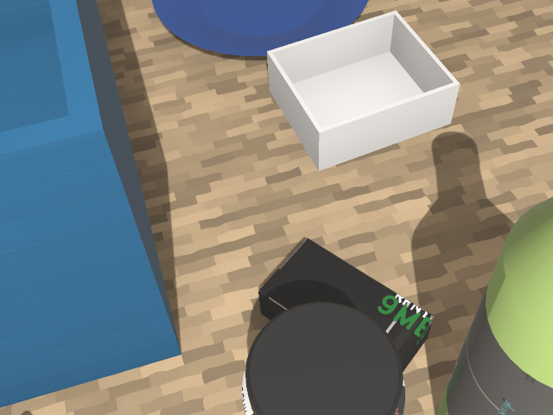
Give the depth of pixel (x=376, y=331) relative to the camera. Give it in centimeters. Format: JSON
=> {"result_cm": 29.9}
Quick one: depth of pixel (x=497, y=229)? Give it in centimeters. Format: JSON
=> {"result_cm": 51.3}
From where this photo was taken, how far away is the tray seen at (x=359, y=86)? Give it in centimeters. Format: JSON
=> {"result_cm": 60.5}
What's the depth of pixel (x=141, y=271) in this frame? Give it in centimeters. Format: JSON
=> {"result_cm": 37.4}
Tell me the distance between the tray seen at (x=359, y=86) and pixel (x=497, y=229). Give it in centimeters. Format: JSON
=> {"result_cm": 17.8}
